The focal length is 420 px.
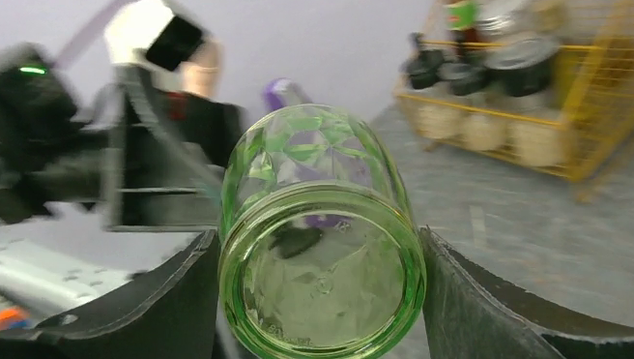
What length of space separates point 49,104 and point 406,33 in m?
0.735

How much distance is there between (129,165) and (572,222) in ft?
1.431

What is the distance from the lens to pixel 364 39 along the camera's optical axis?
84.0 cm

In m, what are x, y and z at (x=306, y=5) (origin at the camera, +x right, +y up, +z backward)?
(-0.018, 0.319, -0.775)

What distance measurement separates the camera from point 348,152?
0.497 ft

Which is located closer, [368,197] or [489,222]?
[368,197]

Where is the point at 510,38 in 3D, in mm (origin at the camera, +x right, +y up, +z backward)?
(210, 153, -450)

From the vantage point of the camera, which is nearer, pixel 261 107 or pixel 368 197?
pixel 368 197

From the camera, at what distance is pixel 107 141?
289 mm

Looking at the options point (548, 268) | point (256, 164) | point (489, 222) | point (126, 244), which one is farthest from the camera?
point (126, 244)

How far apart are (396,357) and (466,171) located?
279 mm

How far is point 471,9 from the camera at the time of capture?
519 mm

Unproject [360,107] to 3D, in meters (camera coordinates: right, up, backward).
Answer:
(0.094, 0.151, -0.887)

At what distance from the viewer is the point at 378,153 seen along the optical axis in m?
0.161

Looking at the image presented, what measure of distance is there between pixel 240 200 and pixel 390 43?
0.801m

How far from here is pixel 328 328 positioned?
0.130 m

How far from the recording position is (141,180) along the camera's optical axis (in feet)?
0.823

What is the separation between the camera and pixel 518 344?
65mm

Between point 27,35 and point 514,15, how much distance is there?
2.207 feet

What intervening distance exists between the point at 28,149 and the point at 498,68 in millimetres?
413

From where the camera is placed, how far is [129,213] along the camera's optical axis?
0.809 ft

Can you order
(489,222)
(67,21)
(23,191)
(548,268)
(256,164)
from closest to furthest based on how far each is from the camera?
(256,164) → (23,191) → (548,268) → (489,222) → (67,21)

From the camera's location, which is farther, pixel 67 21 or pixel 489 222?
pixel 67 21
